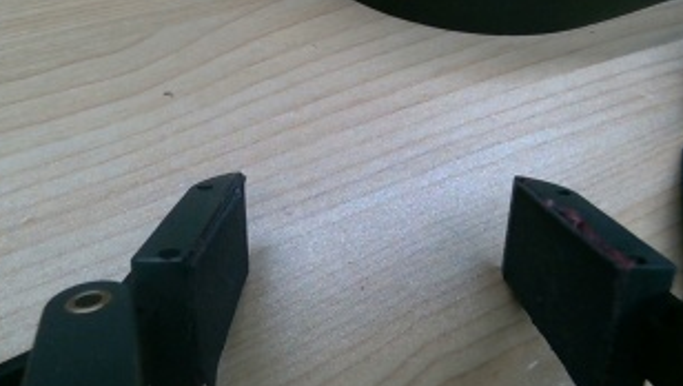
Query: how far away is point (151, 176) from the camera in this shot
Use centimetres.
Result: 11.7
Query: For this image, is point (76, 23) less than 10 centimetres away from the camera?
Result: No
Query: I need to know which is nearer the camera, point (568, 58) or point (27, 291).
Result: point (27, 291)
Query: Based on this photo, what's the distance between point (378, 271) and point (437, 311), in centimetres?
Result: 1.5
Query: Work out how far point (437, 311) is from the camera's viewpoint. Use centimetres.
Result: 10.3
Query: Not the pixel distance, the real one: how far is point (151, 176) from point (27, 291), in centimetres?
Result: 3.6
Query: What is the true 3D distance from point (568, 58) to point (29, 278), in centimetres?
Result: 15.2
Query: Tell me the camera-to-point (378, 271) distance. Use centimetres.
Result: 10.7
